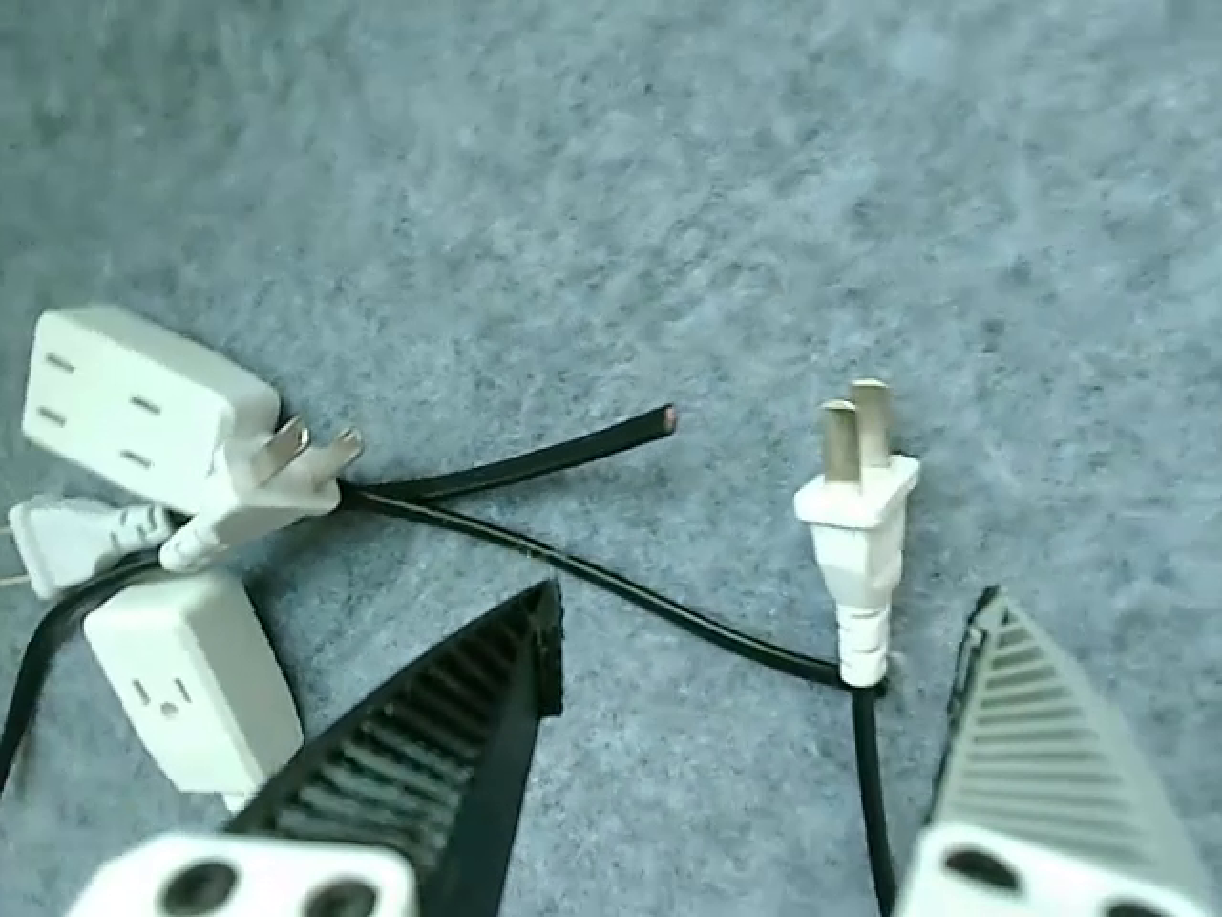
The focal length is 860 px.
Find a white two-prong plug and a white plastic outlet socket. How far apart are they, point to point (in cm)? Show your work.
White two-prong plug: pixel (854, 507), depth ≈ 14.8 cm
White plastic outlet socket: pixel (128, 400), depth ≈ 18.3 cm
Difference in the image plane ≈ 14.5 cm
Depth difference = 18.3 - 14.8 = 3.5 cm
Total distance = sqrt(difference in the image plane^2 + depth difference^2) = sqrt(14.5^2 + 3.5^2) = 14.9 cm
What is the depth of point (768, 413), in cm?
15.7
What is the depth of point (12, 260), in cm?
19.9
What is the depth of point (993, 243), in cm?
13.9
